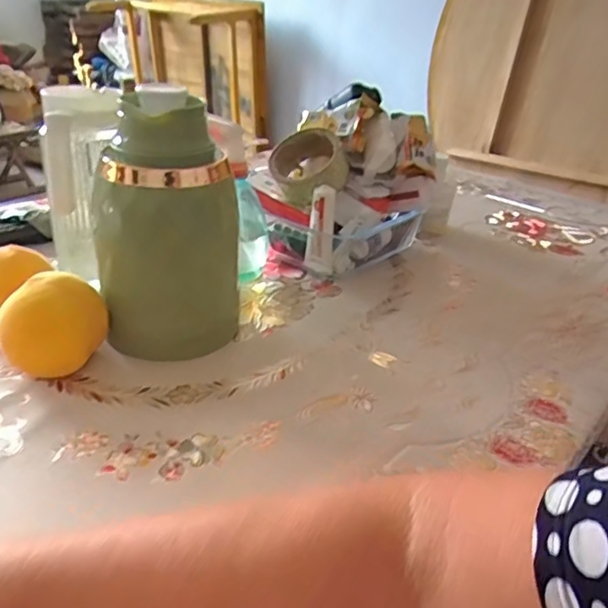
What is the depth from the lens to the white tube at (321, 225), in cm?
65.8
